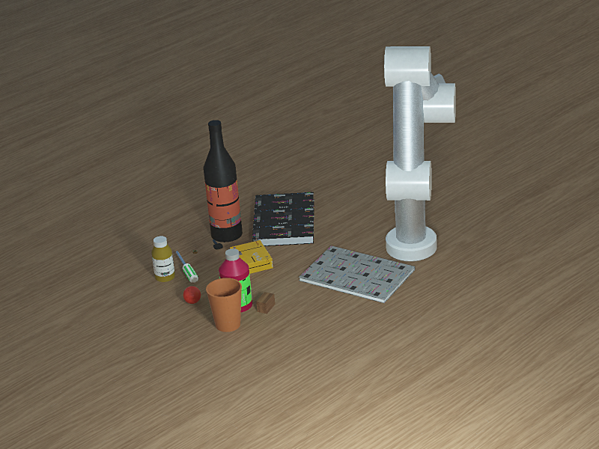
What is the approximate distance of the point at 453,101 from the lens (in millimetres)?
3412

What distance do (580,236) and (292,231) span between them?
26.64 inches

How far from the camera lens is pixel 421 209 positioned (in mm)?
3481

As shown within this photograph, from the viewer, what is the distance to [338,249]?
356.7 cm

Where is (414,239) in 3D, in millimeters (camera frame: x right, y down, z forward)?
(265, 35, 3513)

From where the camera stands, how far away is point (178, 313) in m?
3.402

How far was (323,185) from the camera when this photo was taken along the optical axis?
3.856 m

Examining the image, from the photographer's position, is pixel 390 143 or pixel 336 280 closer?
pixel 336 280

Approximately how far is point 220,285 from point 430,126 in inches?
39.52

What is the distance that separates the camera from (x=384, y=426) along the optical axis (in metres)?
3.004

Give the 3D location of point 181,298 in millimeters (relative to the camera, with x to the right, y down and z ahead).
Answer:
(-267, 168, 3450)

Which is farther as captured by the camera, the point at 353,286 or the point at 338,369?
the point at 353,286

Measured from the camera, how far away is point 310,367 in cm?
319.3

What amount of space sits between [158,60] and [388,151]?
936 millimetres

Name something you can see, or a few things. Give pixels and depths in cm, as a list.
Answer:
- book (357, 274): 347.0 cm
- block (265, 302): 336.3 cm

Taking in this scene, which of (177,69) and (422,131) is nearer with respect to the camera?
(422,131)

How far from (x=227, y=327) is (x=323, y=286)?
0.858ft

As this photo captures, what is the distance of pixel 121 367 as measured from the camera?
323.8 cm
